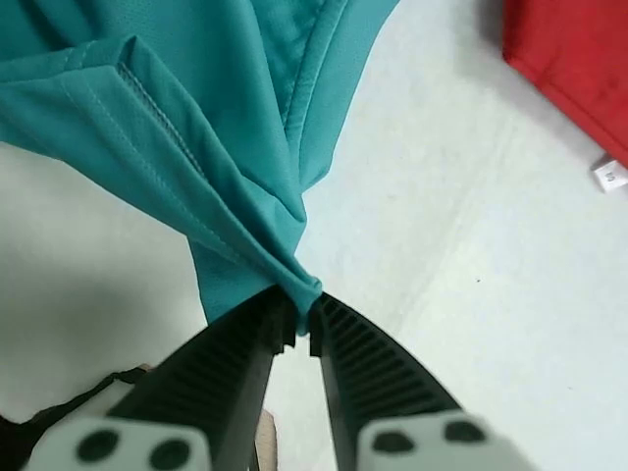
How far back from the lens is the red shirt at pixel (579, 50)? Report lengths in meters.
0.168
How far is the surface at (530, 86) from the red shirt at pixel (579, 50)? Report lengths in meters.
0.025
How far does the surface at (416, 55) lie from the point of view of this shot? Report lengths in meters.
0.184
Which is the more faraway one, the surface at (359, 195) or the surface at (413, 387)?
surface at (359, 195)
Measured from the camera, is the surface at (605, 406) farther than the surface at (530, 86)?
yes
